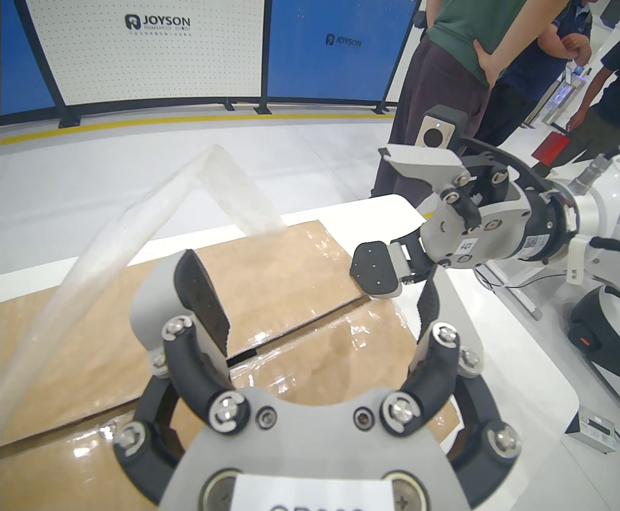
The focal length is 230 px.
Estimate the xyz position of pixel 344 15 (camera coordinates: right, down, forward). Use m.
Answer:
(0.241, -2.021, 1.815)

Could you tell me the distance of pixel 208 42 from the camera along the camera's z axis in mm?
1557

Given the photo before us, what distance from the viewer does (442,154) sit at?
13.4cm

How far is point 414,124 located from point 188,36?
168.5 cm

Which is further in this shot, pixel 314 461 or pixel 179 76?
pixel 179 76

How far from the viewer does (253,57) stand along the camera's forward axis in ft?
5.80

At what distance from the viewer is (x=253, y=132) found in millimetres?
1874

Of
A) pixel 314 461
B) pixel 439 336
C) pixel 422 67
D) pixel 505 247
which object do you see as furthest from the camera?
pixel 422 67

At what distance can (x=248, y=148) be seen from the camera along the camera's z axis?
5.675 ft

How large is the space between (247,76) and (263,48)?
243 mm

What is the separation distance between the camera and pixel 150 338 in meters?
0.08

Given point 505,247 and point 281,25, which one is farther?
point 281,25

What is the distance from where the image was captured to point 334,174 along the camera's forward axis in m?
1.75

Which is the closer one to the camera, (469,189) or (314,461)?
(314,461)

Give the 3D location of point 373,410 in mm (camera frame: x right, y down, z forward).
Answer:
(15, 40, 59)

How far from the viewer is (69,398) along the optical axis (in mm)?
129

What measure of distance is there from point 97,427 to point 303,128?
91.90 inches

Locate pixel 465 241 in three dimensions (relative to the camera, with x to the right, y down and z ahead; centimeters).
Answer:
(11.1, -1.1, 17.0)

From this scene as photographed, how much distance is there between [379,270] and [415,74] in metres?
1.10

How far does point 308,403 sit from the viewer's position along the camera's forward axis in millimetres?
159

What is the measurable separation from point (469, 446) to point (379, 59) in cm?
305.3

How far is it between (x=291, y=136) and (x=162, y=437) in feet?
7.21

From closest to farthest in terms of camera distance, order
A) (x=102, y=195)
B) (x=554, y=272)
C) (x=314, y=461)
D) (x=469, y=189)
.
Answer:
(x=314, y=461), (x=469, y=189), (x=102, y=195), (x=554, y=272)
